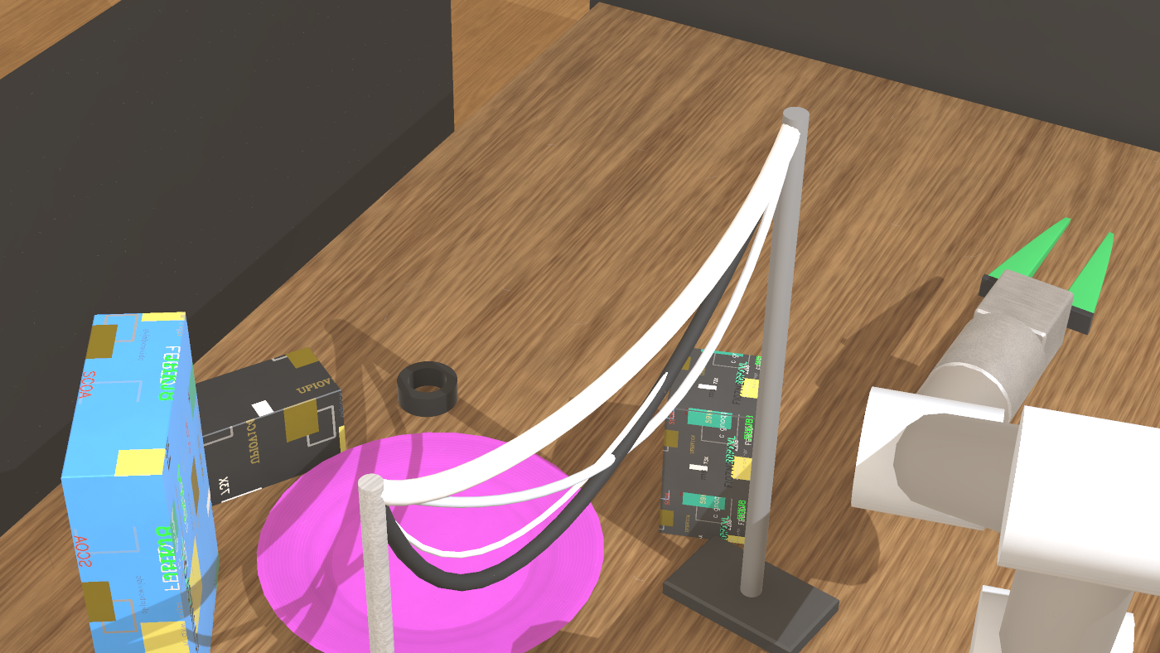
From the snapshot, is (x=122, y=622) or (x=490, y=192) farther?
(x=490, y=192)

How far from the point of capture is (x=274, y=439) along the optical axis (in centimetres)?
153.0

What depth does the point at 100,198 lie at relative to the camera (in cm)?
183.4

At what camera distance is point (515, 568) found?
3.702 ft

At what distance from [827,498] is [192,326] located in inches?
30.80

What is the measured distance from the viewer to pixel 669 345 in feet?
5.59

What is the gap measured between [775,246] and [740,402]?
8.63 inches

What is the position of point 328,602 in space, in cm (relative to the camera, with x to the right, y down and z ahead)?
(-18.5, 20.3, 144.3)

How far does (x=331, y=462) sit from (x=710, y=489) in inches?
11.96

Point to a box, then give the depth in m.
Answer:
(268,423), 1.518 m

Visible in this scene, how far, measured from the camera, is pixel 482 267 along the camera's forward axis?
1793 mm

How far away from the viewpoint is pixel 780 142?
47.27 inches

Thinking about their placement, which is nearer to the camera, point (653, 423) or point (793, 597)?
point (653, 423)

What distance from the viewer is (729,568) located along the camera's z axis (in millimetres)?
1469

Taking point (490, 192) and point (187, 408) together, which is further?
point (490, 192)

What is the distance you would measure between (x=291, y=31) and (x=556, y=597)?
0.83m

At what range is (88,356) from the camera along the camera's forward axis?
4.266 feet

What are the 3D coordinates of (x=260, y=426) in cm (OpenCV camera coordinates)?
(-24.6, 7.7, 151.5)
